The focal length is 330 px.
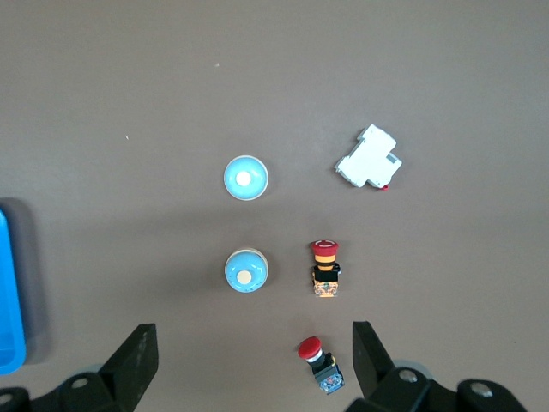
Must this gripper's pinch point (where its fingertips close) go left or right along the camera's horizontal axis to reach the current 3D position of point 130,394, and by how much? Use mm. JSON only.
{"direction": "left", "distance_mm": 43}

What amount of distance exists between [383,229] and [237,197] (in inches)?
8.68

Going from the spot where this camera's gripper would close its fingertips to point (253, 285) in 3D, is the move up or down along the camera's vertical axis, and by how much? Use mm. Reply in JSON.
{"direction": "down", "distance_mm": 51}

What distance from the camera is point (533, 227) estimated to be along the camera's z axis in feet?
1.594

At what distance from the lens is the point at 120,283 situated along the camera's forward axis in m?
0.508

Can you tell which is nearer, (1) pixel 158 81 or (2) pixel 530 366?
(1) pixel 158 81

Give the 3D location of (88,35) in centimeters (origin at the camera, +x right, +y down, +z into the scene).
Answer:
(-26.7, -24.4, 46.7)

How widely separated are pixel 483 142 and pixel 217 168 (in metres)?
0.386

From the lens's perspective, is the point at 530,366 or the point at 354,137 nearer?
the point at 354,137

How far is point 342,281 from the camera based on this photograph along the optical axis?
19.74 inches

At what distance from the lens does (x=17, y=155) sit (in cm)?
48.8

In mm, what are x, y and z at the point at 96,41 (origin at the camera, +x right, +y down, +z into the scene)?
(-256, -236, 468)

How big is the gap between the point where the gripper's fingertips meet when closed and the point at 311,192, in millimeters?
340

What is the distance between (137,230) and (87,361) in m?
0.232

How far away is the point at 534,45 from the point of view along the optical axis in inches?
18.02

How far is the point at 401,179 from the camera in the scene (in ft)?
1.583

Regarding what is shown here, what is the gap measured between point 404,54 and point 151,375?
49.0 cm

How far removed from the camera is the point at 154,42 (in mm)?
467

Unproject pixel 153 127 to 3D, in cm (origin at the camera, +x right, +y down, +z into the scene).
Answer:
(-17.9, -11.6, 48.1)

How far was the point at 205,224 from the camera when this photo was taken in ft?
1.628

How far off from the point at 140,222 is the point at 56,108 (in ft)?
0.672

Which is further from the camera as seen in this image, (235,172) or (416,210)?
(416,210)

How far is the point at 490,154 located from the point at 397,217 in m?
0.159

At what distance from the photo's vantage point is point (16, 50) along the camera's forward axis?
0.471m

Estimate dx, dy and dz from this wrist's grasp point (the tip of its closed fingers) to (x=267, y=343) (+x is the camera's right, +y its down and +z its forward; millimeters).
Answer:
(-3, 152, 351)
